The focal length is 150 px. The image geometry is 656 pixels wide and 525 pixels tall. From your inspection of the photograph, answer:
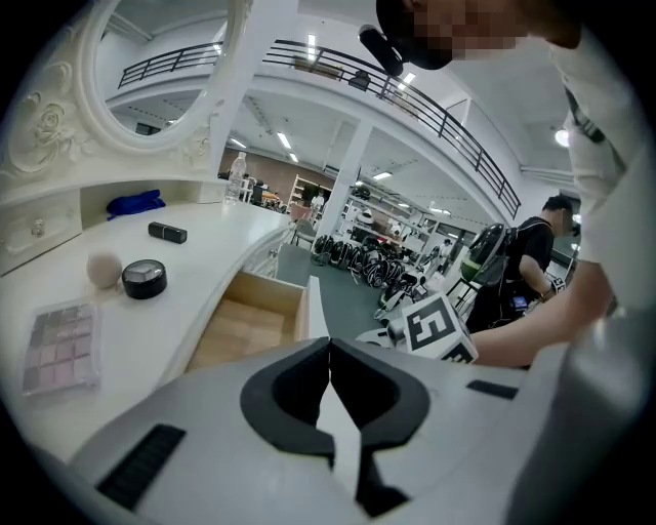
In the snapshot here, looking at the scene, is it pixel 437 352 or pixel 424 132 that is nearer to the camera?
pixel 437 352

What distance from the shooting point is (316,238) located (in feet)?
8.795

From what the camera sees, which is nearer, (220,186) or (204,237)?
(204,237)

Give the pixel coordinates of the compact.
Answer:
(144, 277)

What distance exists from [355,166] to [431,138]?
1547 millimetres

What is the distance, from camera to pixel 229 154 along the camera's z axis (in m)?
4.265

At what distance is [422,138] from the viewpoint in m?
2.041

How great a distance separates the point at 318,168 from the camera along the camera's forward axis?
4.546m

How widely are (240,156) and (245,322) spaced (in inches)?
27.15

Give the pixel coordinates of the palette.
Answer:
(64,348)

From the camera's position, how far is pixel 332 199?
97.08 inches

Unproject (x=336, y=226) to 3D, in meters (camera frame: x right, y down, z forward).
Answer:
(0.177, -0.639, 2.656)

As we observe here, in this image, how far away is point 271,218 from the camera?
0.565 meters

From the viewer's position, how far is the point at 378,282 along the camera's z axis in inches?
90.26

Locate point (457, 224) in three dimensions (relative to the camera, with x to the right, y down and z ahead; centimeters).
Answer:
(409.7, -120.8, 392.0)

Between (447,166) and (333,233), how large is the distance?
8.601ft

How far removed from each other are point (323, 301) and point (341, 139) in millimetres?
3749

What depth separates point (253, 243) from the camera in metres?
0.308

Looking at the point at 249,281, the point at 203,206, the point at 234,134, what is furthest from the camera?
the point at 234,134
